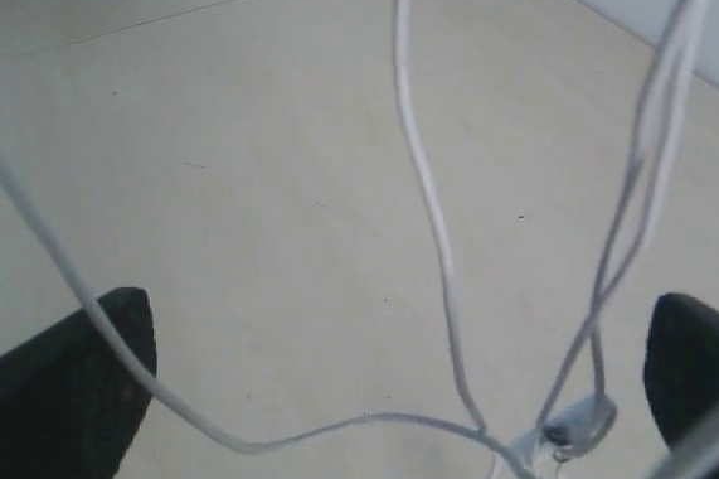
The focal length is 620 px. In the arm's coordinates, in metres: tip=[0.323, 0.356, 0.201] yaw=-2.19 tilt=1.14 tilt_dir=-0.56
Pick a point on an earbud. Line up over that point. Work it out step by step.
Earbud: at (576, 427)
Spot straight below the gripper: below the image
Gap right in the image ≈ 0.072 m
Gap up in the image ≈ 0.077 m
Image right, in the arm's axes = (cos(yaw), sin(yaw)) = (cos(-2.19), sin(-2.19)) = (-0.580, -0.814)
Image up, in the arm's axes = (-sin(yaw), cos(yaw)) = (0.814, -0.580)
Move = gap right × image right + gap up × image up = 0.072 × (-0.580, -0.814) + 0.077 × (0.814, -0.580) = (0.021, -0.103) m
Target = tip + move = (0.323, 0.356) + (0.021, -0.103) = (0.344, 0.253) m
Length of the move = √(0.021² + (-0.103)²) = 0.105 m
Already lined up (within 0.02 m)? 0.105 ≥ 0.02, so no
